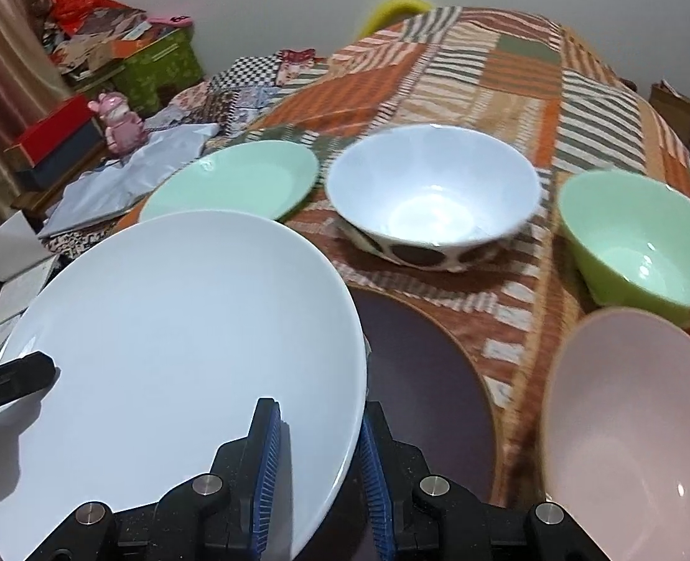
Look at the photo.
1. At which pixel can you see the green plate, and how far away, in centimeters? (Use "skip" if it's out of view.)
column 236, row 181, 38.3 cm
2. Where in the image do you see a large white plate, and how far from the camera (in centimeters)? (Use "skip" if it's out of view.)
column 174, row 355, 14.7 cm
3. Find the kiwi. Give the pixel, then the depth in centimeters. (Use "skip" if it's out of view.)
skip
4. How far back from the lens is the white bowl in centimeters? (Use "skip" if it's out of view.)
That's 29.7 cm.
